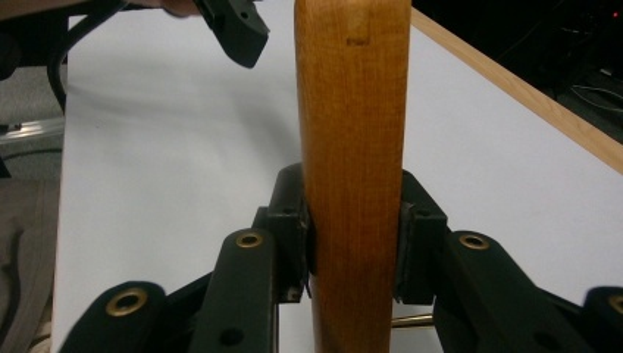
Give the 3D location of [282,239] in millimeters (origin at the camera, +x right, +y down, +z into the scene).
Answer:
(-7, 15, 75)

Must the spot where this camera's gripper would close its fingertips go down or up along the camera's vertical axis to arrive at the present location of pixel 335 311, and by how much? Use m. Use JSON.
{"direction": "down", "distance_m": 0.030}

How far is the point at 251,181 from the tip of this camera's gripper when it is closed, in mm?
183

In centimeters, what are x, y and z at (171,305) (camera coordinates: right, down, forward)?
(-2.7, 2.5, 6.1)

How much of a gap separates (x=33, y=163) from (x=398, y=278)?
4.128ft

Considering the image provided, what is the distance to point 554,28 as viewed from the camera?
1313 millimetres

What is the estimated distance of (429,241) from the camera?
0.246 feet

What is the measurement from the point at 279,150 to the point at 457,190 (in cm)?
17.1

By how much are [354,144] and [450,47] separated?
1.783 ft

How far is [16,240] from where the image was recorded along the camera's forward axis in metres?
0.283

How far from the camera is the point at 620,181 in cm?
32.0

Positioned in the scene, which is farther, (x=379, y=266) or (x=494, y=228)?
(x=494, y=228)

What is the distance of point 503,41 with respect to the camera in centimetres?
139.6

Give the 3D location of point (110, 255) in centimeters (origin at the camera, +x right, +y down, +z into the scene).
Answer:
(-14.3, 5.7, 22.8)

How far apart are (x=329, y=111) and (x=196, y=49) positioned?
42.7 centimetres

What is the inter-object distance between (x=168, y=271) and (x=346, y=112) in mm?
205

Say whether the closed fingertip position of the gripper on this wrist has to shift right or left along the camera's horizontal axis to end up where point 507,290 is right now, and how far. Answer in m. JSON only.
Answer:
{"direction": "right", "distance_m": 0.025}

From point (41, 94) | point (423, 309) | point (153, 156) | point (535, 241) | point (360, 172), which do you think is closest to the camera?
point (360, 172)

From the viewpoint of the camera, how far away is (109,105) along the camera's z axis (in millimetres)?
341

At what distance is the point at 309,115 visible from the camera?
0.071 metres

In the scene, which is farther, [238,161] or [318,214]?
[238,161]

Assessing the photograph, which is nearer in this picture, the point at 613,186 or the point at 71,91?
the point at 613,186

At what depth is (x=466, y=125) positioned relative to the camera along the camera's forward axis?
1.187 feet

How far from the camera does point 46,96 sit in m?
1.182

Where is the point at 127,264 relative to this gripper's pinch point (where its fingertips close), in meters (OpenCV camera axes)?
(-0.139, 0.055, 0.112)

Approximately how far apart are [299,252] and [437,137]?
0.308 meters

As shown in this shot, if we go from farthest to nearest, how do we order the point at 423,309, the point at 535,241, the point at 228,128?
the point at 228,128, the point at 535,241, the point at 423,309
